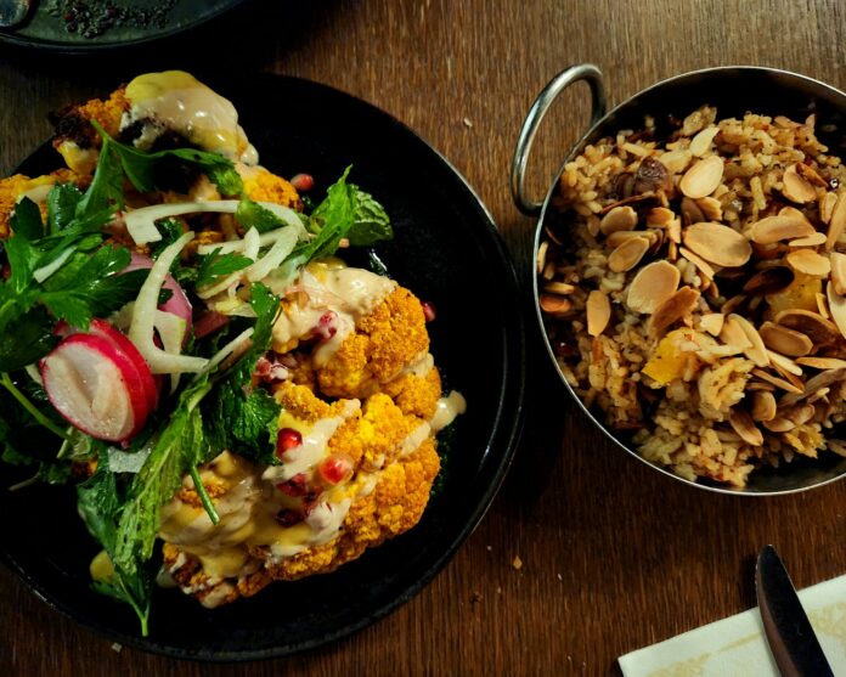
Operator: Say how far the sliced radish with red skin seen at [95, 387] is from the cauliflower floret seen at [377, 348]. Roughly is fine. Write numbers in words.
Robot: eleven centimetres
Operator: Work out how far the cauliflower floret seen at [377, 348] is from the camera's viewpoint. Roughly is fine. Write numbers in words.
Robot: forty-four centimetres
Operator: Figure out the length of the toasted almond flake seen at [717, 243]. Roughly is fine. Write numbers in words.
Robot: three centimetres
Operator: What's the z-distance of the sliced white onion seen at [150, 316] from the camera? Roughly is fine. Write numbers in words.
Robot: forty centimetres
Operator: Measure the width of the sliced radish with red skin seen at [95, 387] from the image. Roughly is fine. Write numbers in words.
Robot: four centimetres
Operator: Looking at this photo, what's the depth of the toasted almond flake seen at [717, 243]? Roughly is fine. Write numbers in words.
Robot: forty-four centimetres
